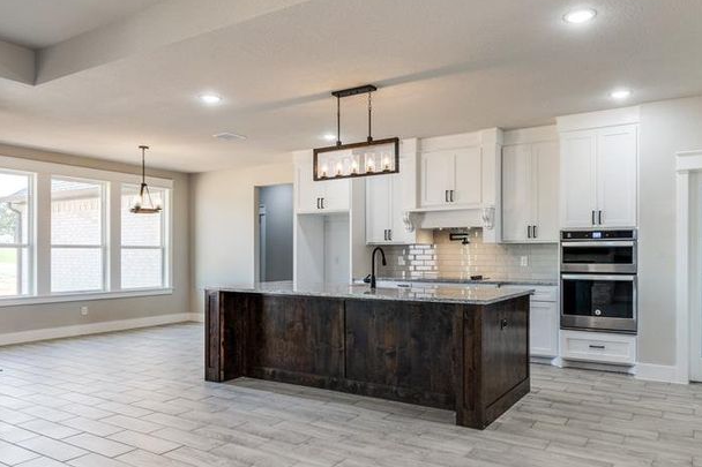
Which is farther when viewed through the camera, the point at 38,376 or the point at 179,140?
the point at 179,140

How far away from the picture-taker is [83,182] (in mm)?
8503

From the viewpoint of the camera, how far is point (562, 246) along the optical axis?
5.64m

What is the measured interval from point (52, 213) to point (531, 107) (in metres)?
6.76

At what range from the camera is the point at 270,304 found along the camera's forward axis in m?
5.06

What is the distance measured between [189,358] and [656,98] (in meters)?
5.76

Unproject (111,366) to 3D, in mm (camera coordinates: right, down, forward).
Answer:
(-2616, 1467, 5976)

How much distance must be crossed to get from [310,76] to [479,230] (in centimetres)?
321

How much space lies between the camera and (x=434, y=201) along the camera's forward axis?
6743 millimetres

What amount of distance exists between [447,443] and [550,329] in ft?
9.30

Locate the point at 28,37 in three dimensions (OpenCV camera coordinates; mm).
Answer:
(-2631, -1600, 4648)

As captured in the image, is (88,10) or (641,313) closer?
(88,10)

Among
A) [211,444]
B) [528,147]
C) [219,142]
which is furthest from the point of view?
[219,142]

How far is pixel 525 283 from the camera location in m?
6.10

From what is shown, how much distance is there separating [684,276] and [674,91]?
5.64 feet

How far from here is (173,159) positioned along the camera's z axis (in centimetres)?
861

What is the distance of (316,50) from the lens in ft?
13.1

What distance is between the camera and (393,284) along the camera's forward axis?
259 inches

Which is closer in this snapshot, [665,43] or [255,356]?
[665,43]

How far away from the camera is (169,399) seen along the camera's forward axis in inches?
181

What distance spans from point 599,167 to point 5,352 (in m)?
7.35

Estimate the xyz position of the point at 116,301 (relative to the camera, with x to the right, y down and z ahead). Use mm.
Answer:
(-3727, 1101, 8731)

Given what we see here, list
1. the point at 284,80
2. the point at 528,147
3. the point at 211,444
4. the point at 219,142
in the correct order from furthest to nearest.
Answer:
the point at 219,142 → the point at 528,147 → the point at 284,80 → the point at 211,444
